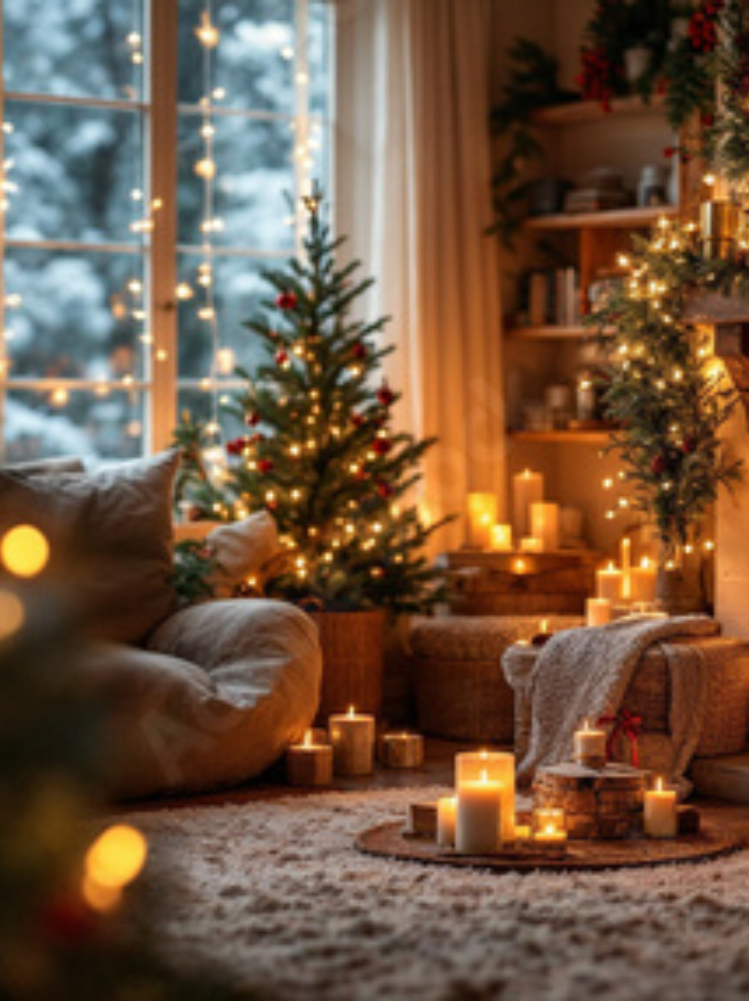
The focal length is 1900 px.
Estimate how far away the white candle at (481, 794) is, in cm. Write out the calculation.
Opposite edges: (484, 748), (484, 851)
True size ≈ 20.8 cm
Apparent size = 851 - 748 = 103 px
Depth = focal length · true size / apparent size = 1900 · 20.8 / 103 = 383.7 cm
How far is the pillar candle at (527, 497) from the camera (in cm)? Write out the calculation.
Opposite edges: (528, 468), (527, 535)
True size ≈ 22.3 cm
Apparent size = √((528 - 527)² + (535 - 468)²) = 67 px
Depth = focal length · true size / apparent size = 1900 · 22.3 / 67 = 632.4 cm
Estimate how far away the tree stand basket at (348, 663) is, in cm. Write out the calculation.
Opposite edges: (349, 610), (349, 710)
True size ≈ 29.1 cm
Apparent size = 710 - 610 = 100 px
Depth = focal length · true size / apparent size = 1900 · 29.1 / 100 = 552.9 cm
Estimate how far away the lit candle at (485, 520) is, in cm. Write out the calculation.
Opposite edges: (482, 491), (484, 549)
True size ≈ 18.8 cm
Apparent size = √((484 - 482)² + (549 - 491)²) = 58 px
Depth = focal length · true size / apparent size = 1900 · 18.8 / 58 = 615.9 cm
